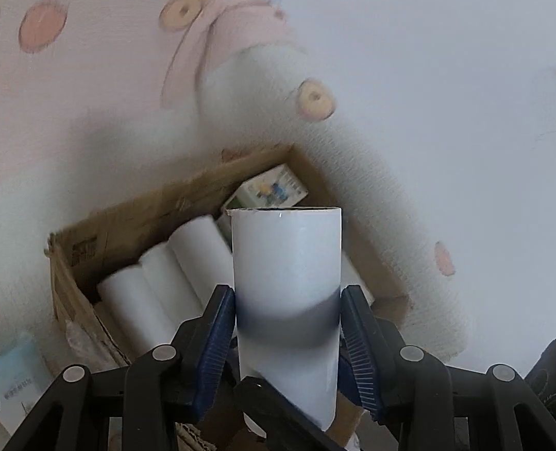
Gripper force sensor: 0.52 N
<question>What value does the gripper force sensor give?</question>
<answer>0.52 N</answer>
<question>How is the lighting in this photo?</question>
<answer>The lighting is rather dim and soft, with the edges of the photo darker than the middle.</answer>
<question>Along the viewing direction, how far away is the white paper tube near [285, 281]?</question>
<answer>~11.2 cm.</answer>
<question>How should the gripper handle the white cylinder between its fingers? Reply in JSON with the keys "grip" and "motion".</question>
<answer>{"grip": "gentle but steady, with both fingers on opposite sides so it isn't crushed", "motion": "move slowly and keep it clear of the box edges and the other items"}</answer>
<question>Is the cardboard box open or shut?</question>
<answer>The cardboard box is open, with its contents showing.</answer>
<question>Looking at this photo, what's the depth of the spot at [185, 182]?</question>
<answer>~24.7 cm.</answer>
